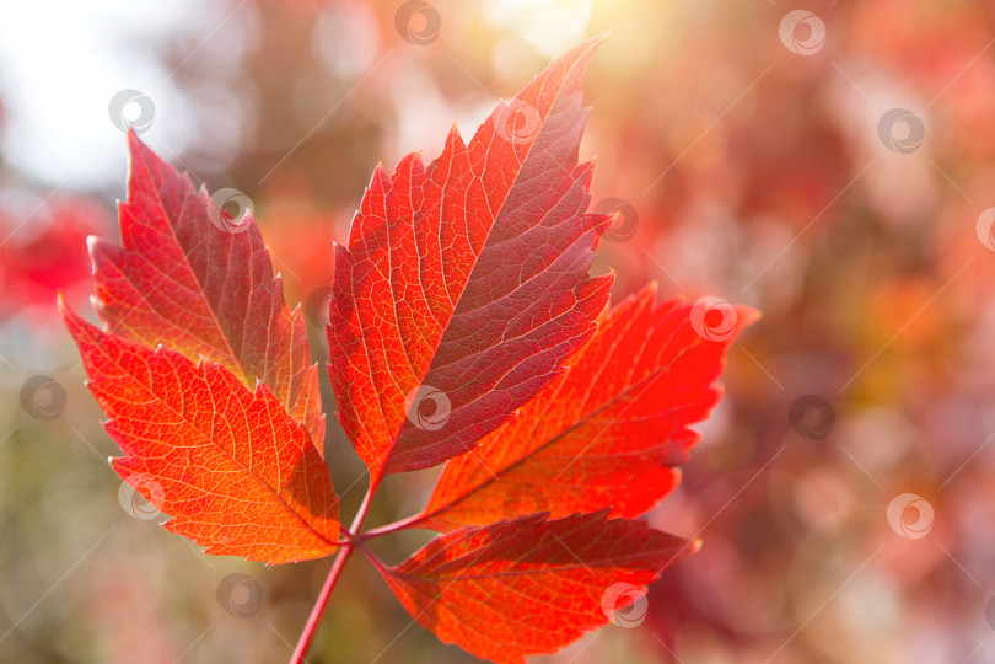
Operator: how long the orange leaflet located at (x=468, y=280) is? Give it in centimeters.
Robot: 8.5cm
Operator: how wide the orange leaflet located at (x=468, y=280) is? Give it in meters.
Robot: 0.045m
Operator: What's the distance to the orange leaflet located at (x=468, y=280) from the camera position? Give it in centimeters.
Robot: 15.2cm
